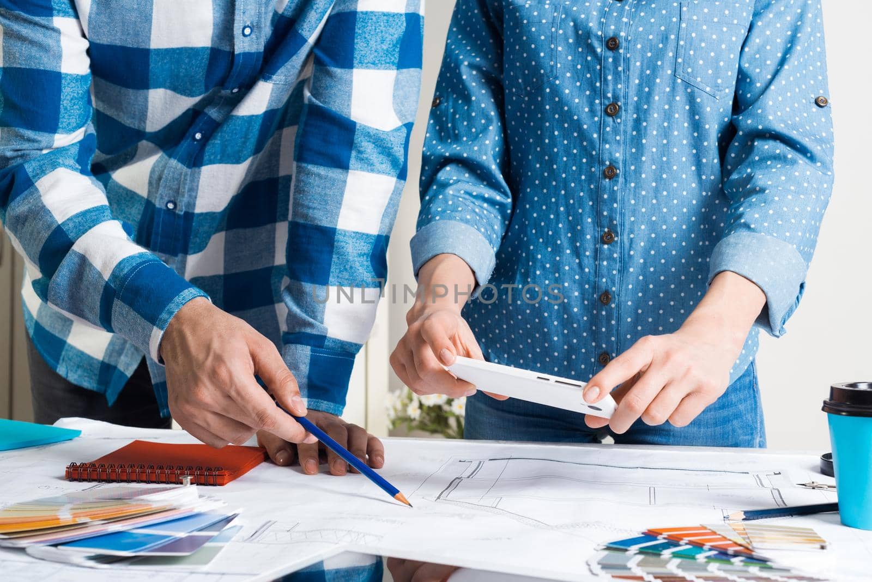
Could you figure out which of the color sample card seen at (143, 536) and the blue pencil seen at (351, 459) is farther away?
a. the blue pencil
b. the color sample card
a
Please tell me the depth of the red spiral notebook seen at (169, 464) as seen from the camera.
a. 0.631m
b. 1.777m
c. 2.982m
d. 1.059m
d
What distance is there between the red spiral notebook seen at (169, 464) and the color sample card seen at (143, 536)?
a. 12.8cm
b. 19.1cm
b
